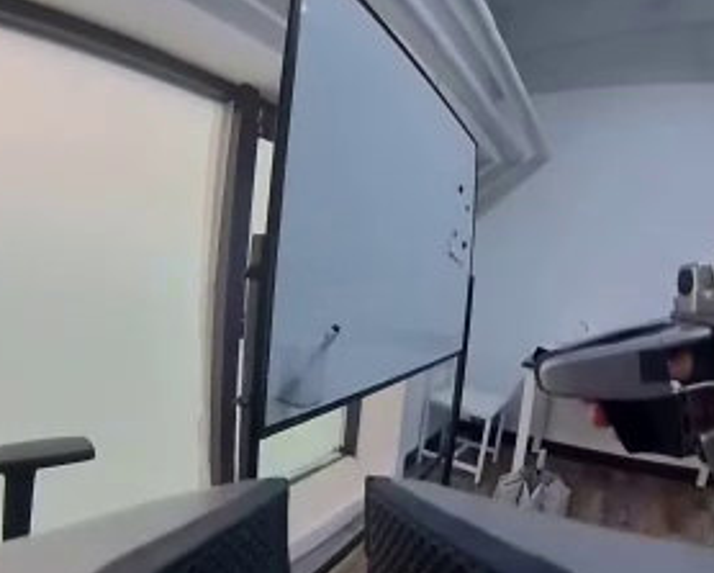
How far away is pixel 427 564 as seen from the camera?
0.07m

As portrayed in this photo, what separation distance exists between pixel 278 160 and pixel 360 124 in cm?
28.9

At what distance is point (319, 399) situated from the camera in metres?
0.74

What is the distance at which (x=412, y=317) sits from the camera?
111.9 centimetres

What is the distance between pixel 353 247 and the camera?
809mm

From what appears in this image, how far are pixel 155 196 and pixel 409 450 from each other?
73.42 inches

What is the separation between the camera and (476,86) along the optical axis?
172.0cm

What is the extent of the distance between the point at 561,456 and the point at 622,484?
18.27 inches

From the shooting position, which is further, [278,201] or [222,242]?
[222,242]

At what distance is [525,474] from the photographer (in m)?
1.77

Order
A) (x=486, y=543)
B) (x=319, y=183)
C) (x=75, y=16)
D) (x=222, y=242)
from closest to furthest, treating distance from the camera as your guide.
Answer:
(x=486, y=543), (x=319, y=183), (x=75, y=16), (x=222, y=242)

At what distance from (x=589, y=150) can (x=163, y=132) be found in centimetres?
252.8

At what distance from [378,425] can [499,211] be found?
1.68m

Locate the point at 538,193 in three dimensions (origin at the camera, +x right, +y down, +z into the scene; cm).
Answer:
(124.5, -63.2, 253.7)

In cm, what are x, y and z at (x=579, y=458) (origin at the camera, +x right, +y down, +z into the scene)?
(150.8, 114.2, 232.6)

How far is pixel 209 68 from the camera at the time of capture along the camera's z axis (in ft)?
4.02

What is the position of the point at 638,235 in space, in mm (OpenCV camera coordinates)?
(1772, -324, 2186)

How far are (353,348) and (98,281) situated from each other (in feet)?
2.74

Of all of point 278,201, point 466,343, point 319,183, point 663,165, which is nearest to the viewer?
point 278,201

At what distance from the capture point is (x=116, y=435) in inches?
43.84

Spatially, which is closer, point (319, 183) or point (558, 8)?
point (319, 183)

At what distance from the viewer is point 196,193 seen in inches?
52.16

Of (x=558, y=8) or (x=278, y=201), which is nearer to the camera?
(x=278, y=201)
